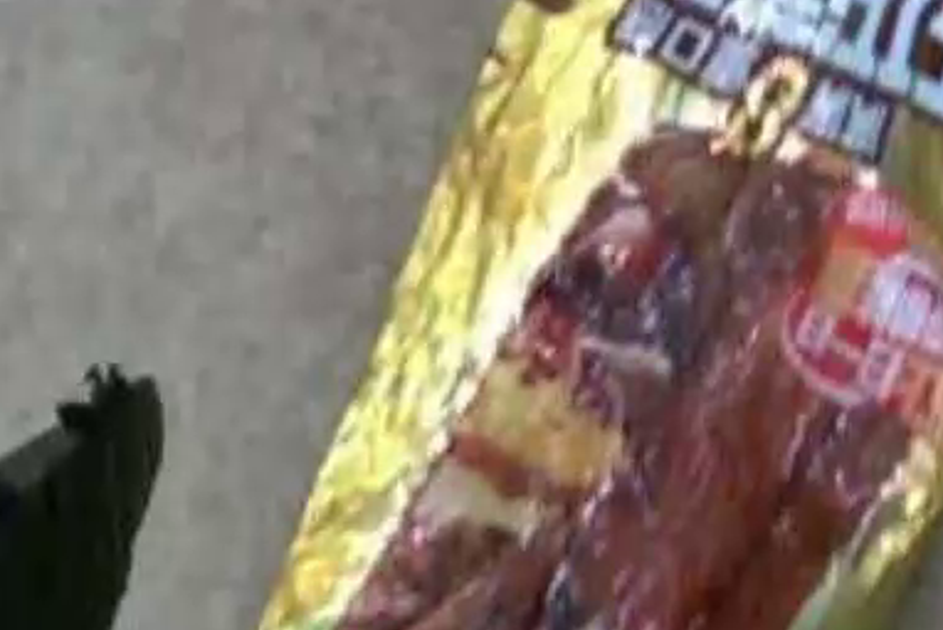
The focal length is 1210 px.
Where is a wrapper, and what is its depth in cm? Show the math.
Pixel: (657, 522)
Edge pixels: (369, 363), (910, 578)
Size in the image = sqrt((910 - 369)^2 + (578 - 363)^2) = 582 px
Physical size ≈ 7.3 cm
Distance = focal length * physical size / size in the image = 1210 * 7.3 / 582 = 15.2 cm
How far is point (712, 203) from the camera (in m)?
0.15
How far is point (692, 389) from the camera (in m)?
0.15
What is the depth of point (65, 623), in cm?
10.4
